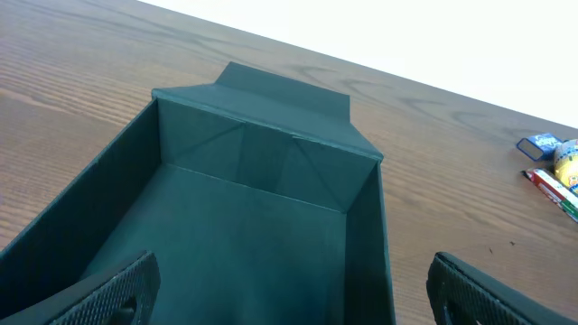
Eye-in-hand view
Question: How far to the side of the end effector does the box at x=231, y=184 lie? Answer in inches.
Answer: Just about 2.3 in left.

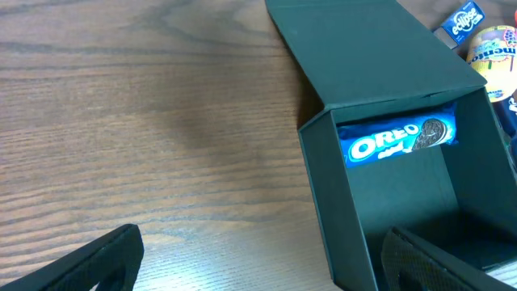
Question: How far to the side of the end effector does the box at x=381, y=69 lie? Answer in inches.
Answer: Just about 5.3 in right.

